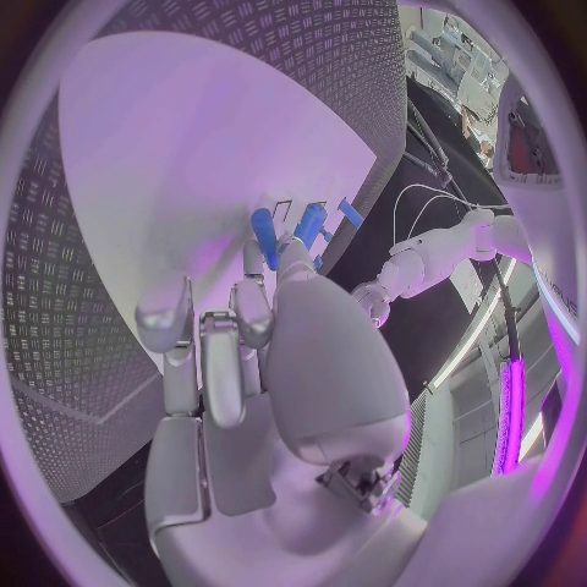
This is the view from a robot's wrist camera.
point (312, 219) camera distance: 14.4 cm.
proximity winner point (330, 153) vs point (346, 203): Point (330, 153).
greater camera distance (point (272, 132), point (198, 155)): Point (272, 132).
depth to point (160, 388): 16.8 cm.
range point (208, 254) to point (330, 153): 13.9 cm.
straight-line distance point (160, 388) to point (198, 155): 22.7 cm.
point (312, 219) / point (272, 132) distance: 7.4 cm.
